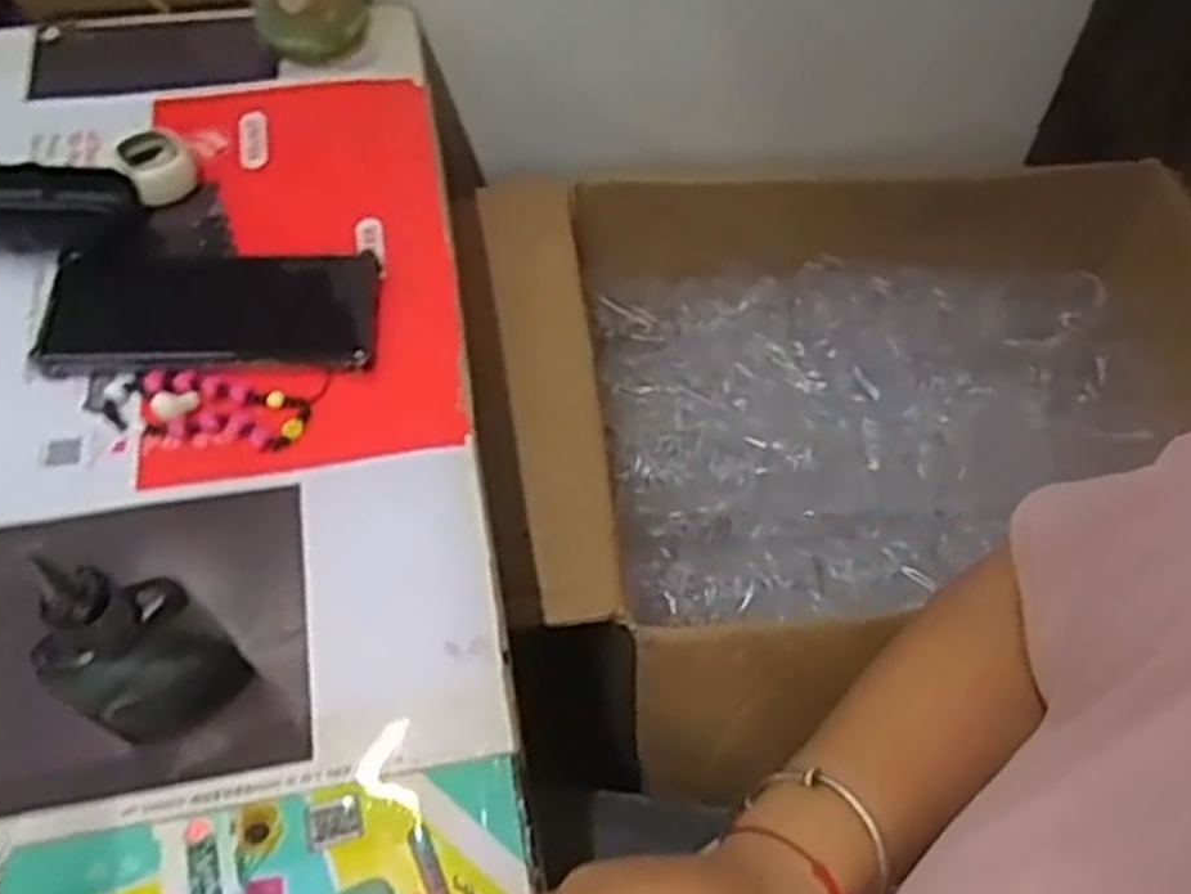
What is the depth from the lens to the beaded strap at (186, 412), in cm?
51.6
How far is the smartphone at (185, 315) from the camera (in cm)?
54.5
